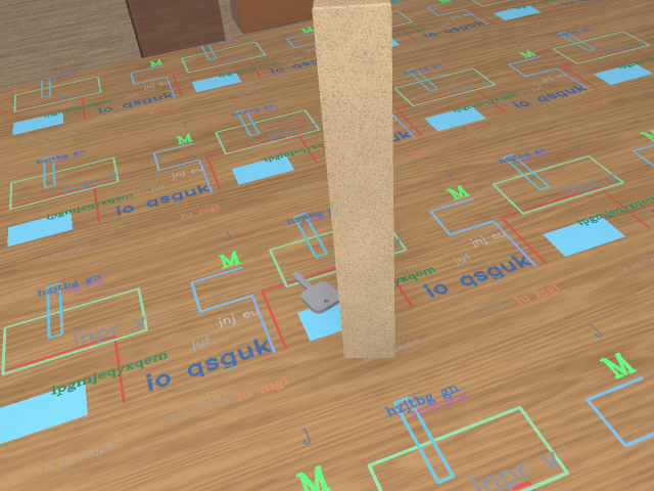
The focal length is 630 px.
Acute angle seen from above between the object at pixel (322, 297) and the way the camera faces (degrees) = 33 deg
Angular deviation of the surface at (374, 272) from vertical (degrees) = 0 deg
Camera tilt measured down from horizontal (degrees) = 41 deg
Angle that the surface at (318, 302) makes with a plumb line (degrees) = 89 deg
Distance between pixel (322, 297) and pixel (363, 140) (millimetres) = 182 mm
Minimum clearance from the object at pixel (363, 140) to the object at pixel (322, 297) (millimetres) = 4 mm
